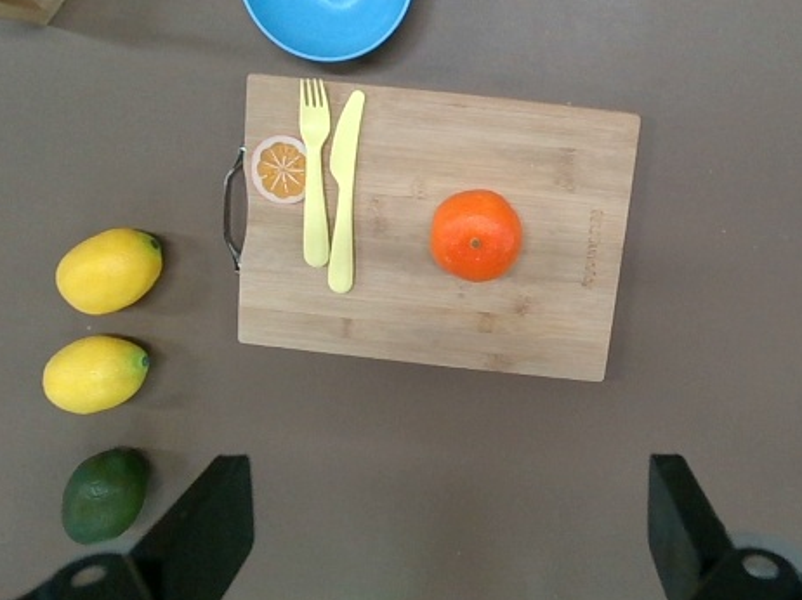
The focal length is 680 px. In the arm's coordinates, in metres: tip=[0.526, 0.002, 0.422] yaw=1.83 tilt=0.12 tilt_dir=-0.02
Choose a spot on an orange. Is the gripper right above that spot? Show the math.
Orange: pixel (476, 224)
Spot straight below the gripper: (498, 193)
Gap right in the picture ~ -0.016 m
Gap up in the picture ~ -0.017 m
Picture right, in the arm's axes = (cos(yaw), sin(yaw)) = (cos(1.83), sin(1.83)) = (-0.256, 0.967)
Picture up, in the arm's axes = (-sin(yaw), cos(yaw)) = (-0.967, -0.256)
Move = gap right * picture right + gap up * picture up = -0.016 * (-0.256, 0.967) + (-0.017) * (-0.967, -0.256) = (0.021, -0.011) m
Goal = tip + move = (0.526, 0.002) + (0.021, -0.011) = (0.547, -0.009) m
Distance to move = sqrt(0.021**2 + (-0.011)**2) = 0.024 m
Lined up (within 0.02 m)? 0.024 >= 0.02, so no
